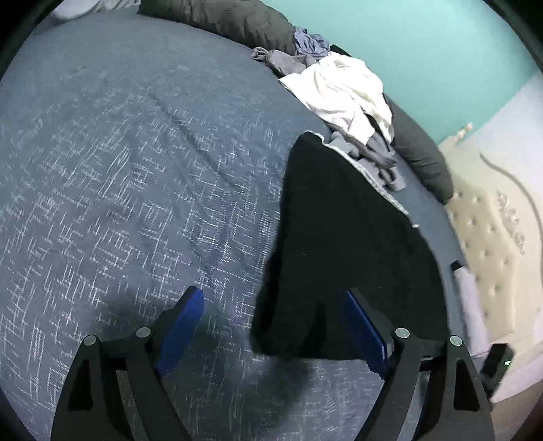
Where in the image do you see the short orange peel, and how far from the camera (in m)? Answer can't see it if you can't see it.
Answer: can't see it
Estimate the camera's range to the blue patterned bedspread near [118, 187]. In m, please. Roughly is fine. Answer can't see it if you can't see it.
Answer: 0.11 metres
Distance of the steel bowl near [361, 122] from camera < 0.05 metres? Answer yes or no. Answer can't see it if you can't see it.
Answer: can't see it
